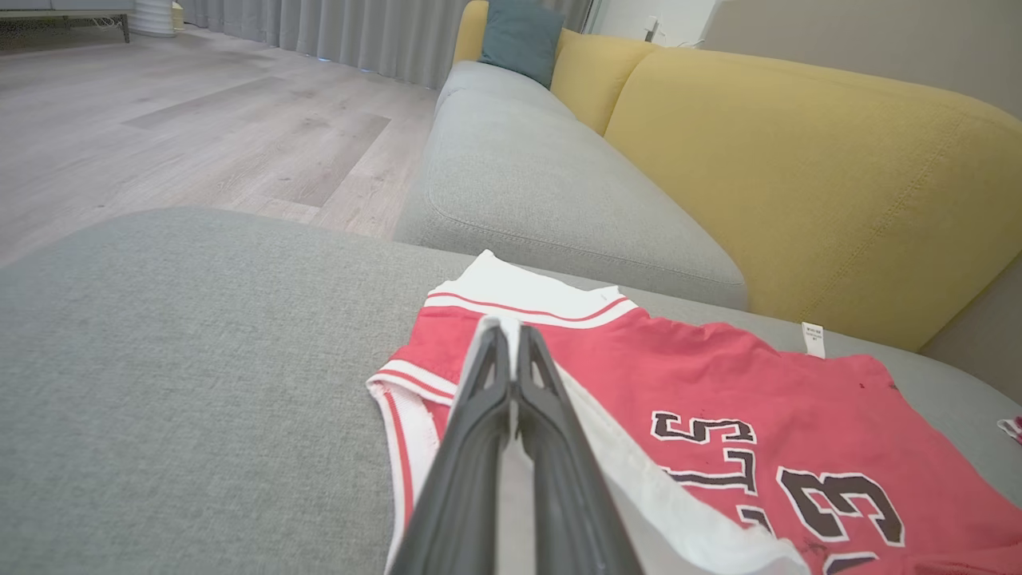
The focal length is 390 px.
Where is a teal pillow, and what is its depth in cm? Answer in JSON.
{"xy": [523, 25], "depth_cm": 228.1}
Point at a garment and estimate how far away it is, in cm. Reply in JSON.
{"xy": [786, 434], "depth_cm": 24.3}
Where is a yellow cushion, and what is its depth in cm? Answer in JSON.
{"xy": [839, 170], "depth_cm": 56.8}
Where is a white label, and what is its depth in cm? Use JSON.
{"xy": [810, 330], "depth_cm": 36.1}
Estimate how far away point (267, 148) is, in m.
1.344
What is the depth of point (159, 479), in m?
0.143
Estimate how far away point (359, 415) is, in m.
0.186
